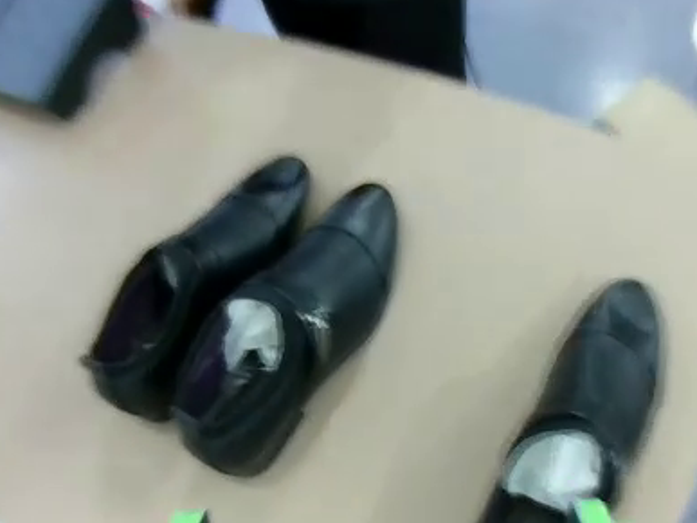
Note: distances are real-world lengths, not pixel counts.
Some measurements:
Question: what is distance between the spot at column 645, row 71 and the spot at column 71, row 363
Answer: ~181.6 cm

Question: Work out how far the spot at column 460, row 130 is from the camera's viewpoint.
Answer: ~61.6 cm

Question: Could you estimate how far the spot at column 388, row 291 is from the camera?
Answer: ~53.2 cm

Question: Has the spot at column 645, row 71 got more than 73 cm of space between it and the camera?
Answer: yes

